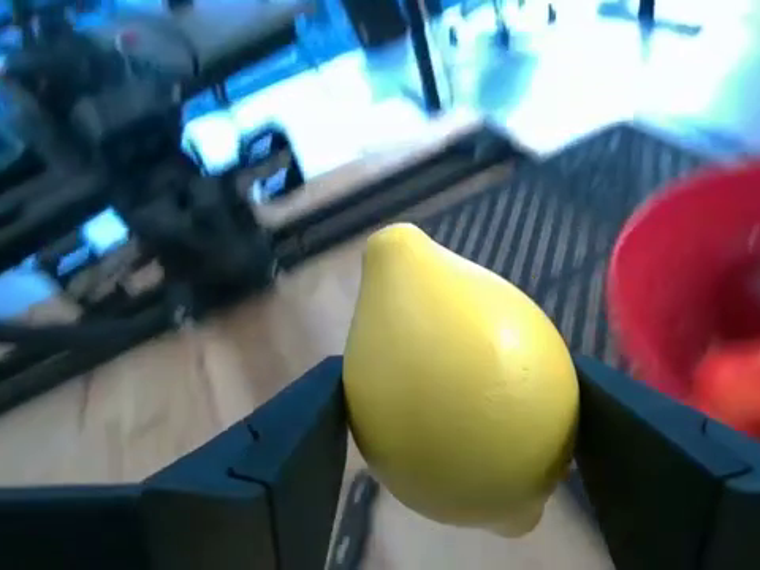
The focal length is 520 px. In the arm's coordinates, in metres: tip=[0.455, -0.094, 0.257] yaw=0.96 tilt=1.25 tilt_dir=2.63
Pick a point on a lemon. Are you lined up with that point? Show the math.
Lemon: pixel (456, 395)
Going straight down, the gripper lands at: (465, 373)
Offset right in the picture ≈ 0.002 m
Offset up in the picture ≈ -0.020 m
Picture right, in the arm's axes = (cos(yaw), sin(yaw)) = (cos(0.96), sin(0.96)) = (0.574, 0.819)
Picture up, in the arm's axes = (-sin(yaw), cos(yaw)) = (-0.819, 0.574)
Move = offset right · picture right + offset up · picture up = 0.002 · (0.574, 0.819) + (-0.020) · (-0.819, 0.574) = (0.018, -0.010) m
New position = tip + move = (0.455, -0.094) + (0.018, -0.010) = (0.473, -0.104) m
Distance to move = √(0.018² + (-0.010)²) = 0.021 m
Lined up (within 0.02 m)? 0.021 ≥ 0.02, so no
